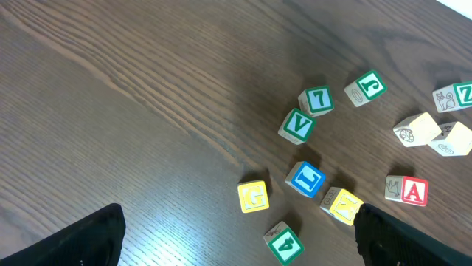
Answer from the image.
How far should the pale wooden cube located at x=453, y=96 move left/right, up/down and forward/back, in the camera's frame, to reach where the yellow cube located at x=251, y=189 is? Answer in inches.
9.8 inches to the left, 4.2 inches down, 1.2 inches back

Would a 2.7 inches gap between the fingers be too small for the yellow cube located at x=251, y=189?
nope

